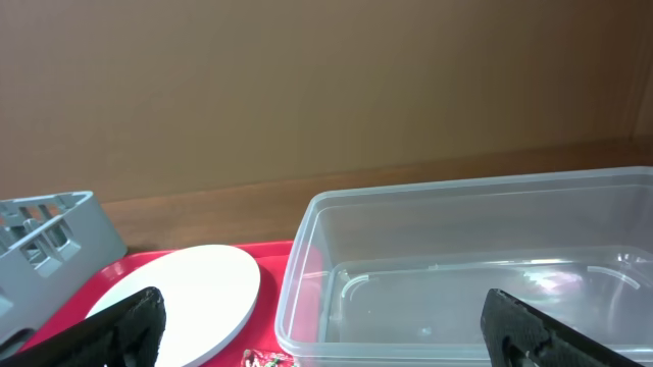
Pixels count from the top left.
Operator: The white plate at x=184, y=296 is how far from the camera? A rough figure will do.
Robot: Around 38 centimetres.
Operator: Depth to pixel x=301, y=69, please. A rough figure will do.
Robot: Around 55 centimetres.
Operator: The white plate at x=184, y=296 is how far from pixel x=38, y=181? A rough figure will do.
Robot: Around 53 centimetres.
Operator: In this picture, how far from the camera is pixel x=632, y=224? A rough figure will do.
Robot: Around 30 centimetres.
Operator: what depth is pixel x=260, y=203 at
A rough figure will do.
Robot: Around 57 centimetres.
